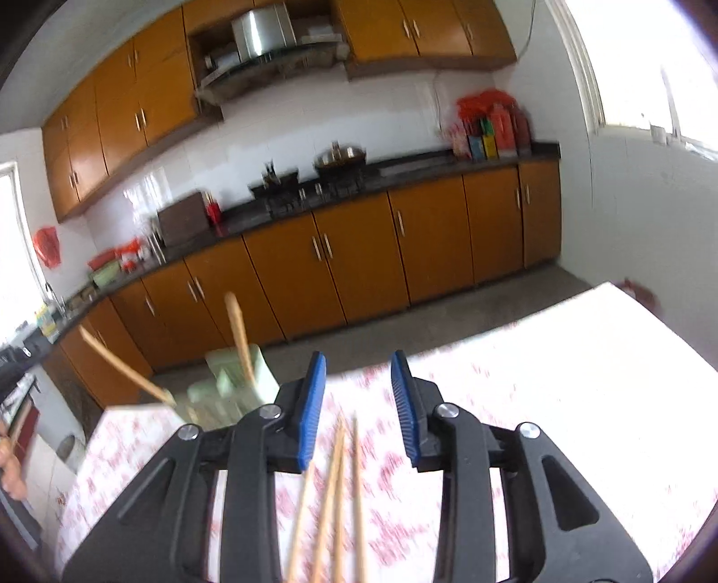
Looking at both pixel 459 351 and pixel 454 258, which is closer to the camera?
pixel 459 351

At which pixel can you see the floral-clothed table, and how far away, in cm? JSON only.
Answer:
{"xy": [494, 395], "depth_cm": 31.8}

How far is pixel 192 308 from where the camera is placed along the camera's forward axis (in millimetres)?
1397

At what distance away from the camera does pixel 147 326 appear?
140.8 centimetres

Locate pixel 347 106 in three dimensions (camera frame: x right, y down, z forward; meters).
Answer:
(-0.067, -1.219, 1.503)

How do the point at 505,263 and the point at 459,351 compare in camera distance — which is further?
the point at 505,263

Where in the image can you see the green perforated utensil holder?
(234,381)

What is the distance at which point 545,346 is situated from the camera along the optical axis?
14.02 inches

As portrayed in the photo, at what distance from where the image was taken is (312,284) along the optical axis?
1.436 meters

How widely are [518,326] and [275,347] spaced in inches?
57.83

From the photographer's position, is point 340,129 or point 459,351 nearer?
point 459,351

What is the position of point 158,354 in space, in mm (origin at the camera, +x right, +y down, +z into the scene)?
(-1382, 424, 1513)

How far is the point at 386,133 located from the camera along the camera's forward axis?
5.284ft

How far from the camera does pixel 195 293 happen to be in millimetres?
1358

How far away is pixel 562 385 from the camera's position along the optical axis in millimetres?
286

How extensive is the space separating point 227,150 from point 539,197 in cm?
201.6

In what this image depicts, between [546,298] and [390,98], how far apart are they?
5.266ft

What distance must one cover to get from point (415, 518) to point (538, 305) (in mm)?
1471

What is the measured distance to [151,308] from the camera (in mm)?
1355
